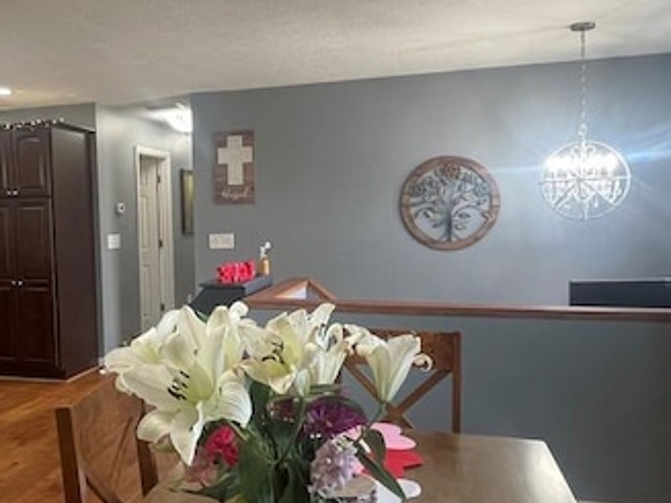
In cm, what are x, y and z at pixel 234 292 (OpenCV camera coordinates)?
(-56, 22, 330)

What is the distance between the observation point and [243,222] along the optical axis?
16.8 ft

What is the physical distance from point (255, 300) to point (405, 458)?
62.9 inches

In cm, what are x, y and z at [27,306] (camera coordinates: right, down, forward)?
(-257, 46, 480)

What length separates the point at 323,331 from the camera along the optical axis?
0.89 meters

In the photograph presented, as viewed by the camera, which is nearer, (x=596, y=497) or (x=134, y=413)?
(x=134, y=413)

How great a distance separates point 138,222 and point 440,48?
3479mm

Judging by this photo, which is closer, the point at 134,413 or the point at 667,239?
the point at 134,413

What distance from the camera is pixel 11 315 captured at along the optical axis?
4823 millimetres

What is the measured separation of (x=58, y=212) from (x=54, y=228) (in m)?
0.15

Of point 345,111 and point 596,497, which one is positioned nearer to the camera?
point 596,497

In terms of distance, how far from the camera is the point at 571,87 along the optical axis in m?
4.71

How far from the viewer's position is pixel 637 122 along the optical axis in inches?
184

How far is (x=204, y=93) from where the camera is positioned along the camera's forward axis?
16.6 ft

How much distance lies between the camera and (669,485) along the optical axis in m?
2.86

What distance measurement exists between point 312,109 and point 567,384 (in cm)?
299

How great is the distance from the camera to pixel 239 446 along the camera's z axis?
2.43 ft

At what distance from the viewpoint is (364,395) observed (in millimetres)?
2828

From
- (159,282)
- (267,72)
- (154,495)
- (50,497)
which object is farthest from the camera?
(159,282)

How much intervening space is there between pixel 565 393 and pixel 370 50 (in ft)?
7.73

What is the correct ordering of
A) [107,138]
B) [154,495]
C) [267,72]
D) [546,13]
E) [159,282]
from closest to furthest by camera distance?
[154,495], [546,13], [267,72], [107,138], [159,282]

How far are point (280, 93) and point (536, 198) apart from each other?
6.93 feet

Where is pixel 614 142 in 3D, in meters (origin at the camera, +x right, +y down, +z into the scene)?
(1.91, -0.77, 4.71)
